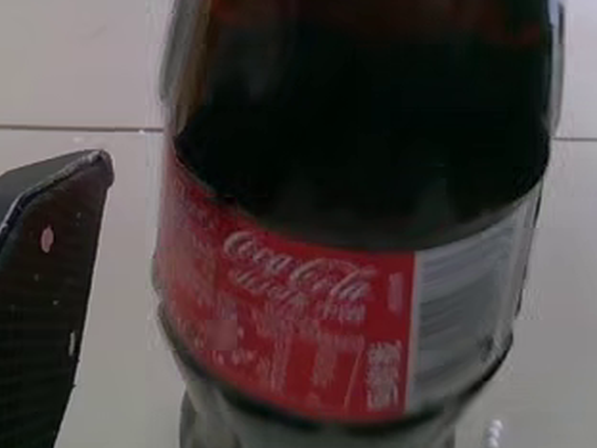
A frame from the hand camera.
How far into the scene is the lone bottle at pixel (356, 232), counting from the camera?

About 9.0 cm

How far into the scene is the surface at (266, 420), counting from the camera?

About 11.3 cm

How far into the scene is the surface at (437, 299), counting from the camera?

About 9.8 cm

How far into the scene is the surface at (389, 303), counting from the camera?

About 9.7 cm

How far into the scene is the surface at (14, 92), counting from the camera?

About 27.3 cm

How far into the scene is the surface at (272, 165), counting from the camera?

About 8.7 cm

